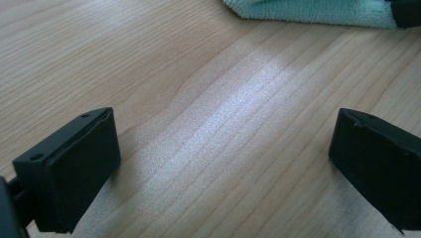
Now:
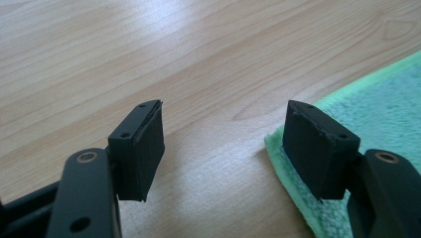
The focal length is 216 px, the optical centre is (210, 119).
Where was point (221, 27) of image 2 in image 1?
out of view
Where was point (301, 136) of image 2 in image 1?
on the gripper
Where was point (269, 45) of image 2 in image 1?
out of view
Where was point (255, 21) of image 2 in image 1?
out of view
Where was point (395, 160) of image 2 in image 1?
on the gripper
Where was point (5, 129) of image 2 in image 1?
out of view
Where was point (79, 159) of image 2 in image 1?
on the gripper
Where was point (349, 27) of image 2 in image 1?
out of view
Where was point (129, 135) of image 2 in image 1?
on the gripper
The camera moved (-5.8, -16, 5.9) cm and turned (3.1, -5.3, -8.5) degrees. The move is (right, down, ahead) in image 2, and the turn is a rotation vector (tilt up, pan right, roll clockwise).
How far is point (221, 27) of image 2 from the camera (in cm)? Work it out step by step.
In image 1: out of view, so can't triangulate
Depth: about 15.6 cm
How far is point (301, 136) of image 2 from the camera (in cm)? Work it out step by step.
In image 1: it moves with the camera, so can't triangulate
Depth: about 8.6 cm
